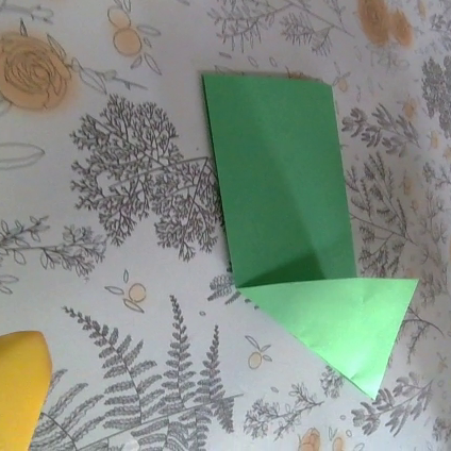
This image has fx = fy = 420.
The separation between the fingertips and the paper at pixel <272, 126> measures 14.5 centimetres.
